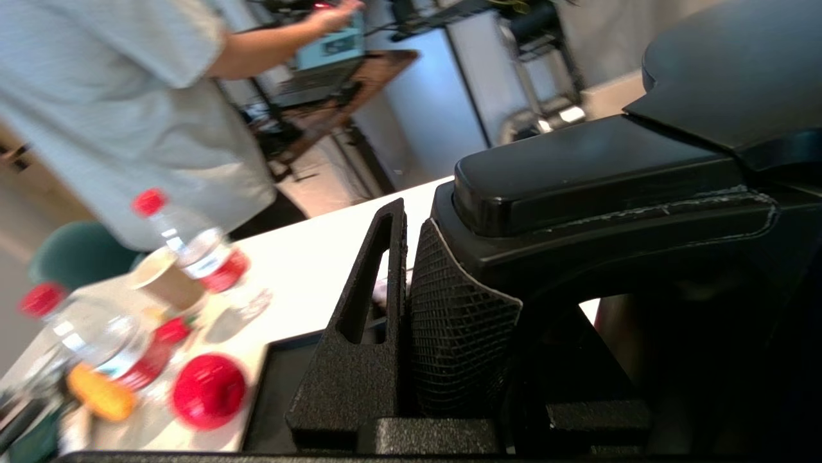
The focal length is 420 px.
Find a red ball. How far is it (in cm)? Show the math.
Pixel: (209, 384)
Endpoints: (178, 376), (240, 407)
Span in the image = sqrt((240 - 178)^2 + (407 - 376)^2) = 69 px
Physical span: about 7.4 cm
Distance = focal length * physical span / span in the image = 420 * 7.4 / 69 = 45.0 cm
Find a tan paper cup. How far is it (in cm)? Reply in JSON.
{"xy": [158, 278], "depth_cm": 59.0}
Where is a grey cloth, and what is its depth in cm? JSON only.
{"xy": [132, 127], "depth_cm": 73.9}
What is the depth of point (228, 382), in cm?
45.3
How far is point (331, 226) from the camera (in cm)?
65.5
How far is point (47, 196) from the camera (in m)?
1.97
